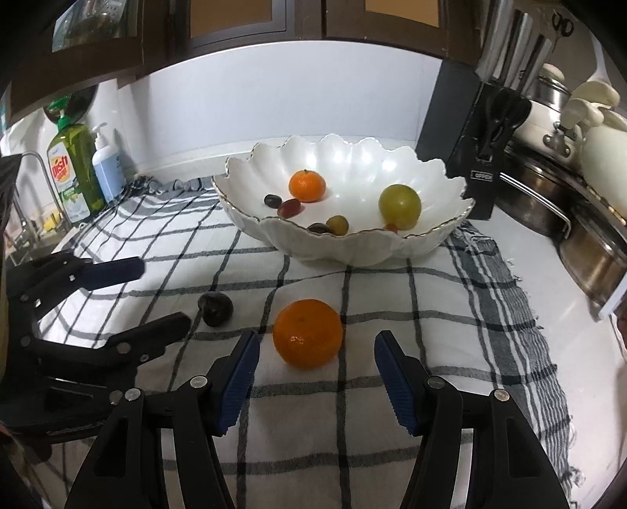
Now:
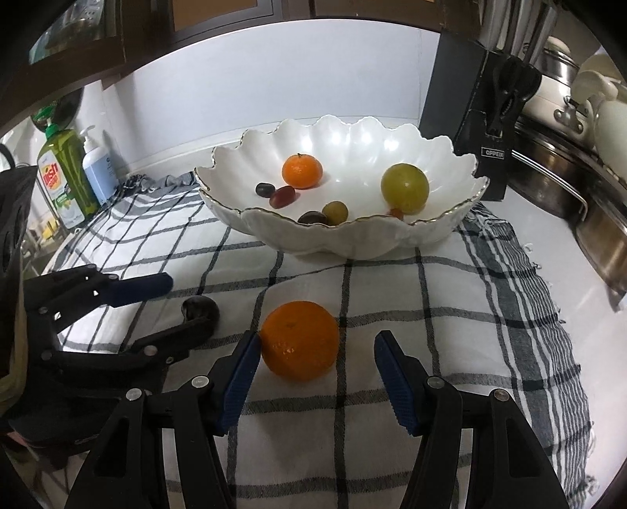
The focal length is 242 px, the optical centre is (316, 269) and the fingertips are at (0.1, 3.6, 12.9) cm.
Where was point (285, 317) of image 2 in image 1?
[297, 313]
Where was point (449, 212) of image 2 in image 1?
[436, 229]
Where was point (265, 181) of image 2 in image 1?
[272, 193]
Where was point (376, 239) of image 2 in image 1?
[374, 249]
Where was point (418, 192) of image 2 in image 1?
[411, 210]
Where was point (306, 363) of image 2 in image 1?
[313, 353]
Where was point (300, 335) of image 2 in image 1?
[310, 329]
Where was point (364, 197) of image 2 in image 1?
[363, 213]
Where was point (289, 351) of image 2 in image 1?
[300, 341]
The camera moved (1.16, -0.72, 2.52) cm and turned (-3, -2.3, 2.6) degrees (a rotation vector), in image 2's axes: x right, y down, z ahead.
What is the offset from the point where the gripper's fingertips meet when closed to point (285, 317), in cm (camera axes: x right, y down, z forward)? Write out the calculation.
In image 1: (297, 313)
Lens distortion: small
Corrected for the turn = (297, 313) rotated by (3, 2.3, -2.6) degrees = (309, 301)
Parallax in x = 309 - 285 = 24 px
Pixels from centre = 309 - 316 = -7 px
Depth = (focal length * move right - pixels from centre * move ahead) / parallax = (242 * 1.16 - (-7) * 2.52) / 24 = (280.72 - (-17.64)) / 24 = 298.36 / 24 = 12.4 cm
Right of the camera = (x - centre x) * depth / focal length = (285 - 316) * 12.4 / 242 = -1.6 cm
Down from the camera = (y - centre y) * depth / focal length = (317 - 269) * 12.4 / 242 = 2.5 cm
From the fingertips = (right, down, depth) - fingertips = (-1.6, 2.5, 12.4) - (0.1, 3.6, 12.9) = (-1.7, -1.1, -0.5) cm
If I closed now, would that point be between the fingertips? maybe
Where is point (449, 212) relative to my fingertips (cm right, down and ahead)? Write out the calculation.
In image 1: (436, 229)
Lens distortion: too large to triangulate
Estimated depth ~ 12.6 cm
Right of the camera ~ 7.9 cm
Down from the camera ~ -3.4 cm
From the fingertips = (right, down, depth) - fingertips = (7.9, -3.4, 12.6) - (0.1, 3.6, 12.9) = (7.8, -7.0, -0.3) cm
If I closed now, would that point be between the fingertips? no
